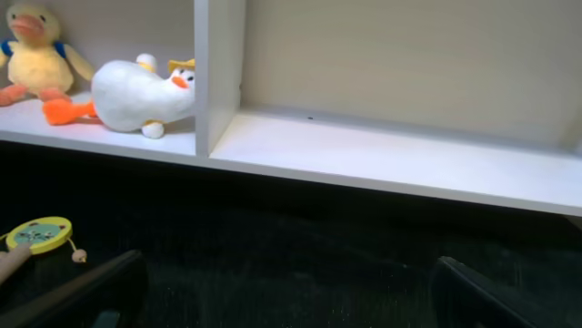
Does moving the white plush duck at (142, 101) a short way to the right in the image take it farther from the yellow plush duck at (37, 55)? yes
Which direction, right or left, should a viewer glance to move from the yellow plush duck at (37, 55) over to the white plush duck at (142, 101) in this picture? right
